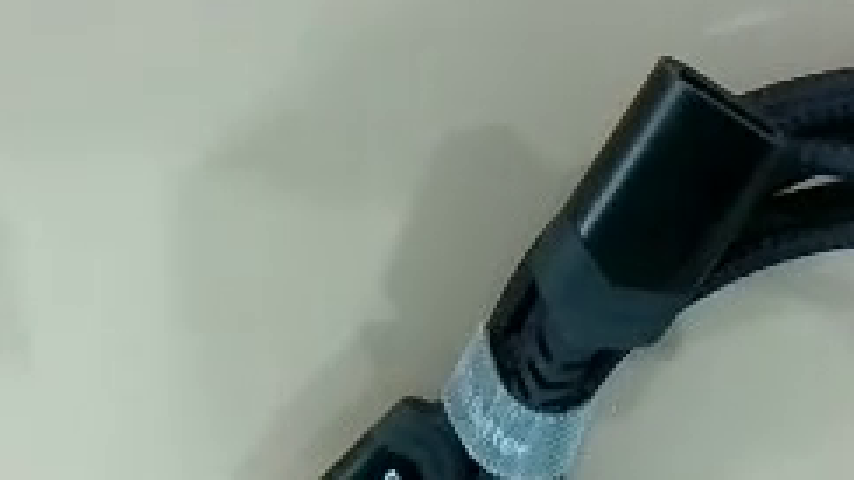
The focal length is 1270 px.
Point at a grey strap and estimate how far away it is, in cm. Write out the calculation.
Location: (530, 446)
Endpoints: (453, 380), (571, 460)
Span in the image = √((571 − 453)² + (460 − 380)²) = 143 px
Actual span ≈ 1.9 cm
Distance = focal length × actual span / span in the image = 1270 × 1.9 / 143 = 16.9 cm
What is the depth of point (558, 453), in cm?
16.0
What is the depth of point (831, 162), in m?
0.144
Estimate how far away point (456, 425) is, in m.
0.163
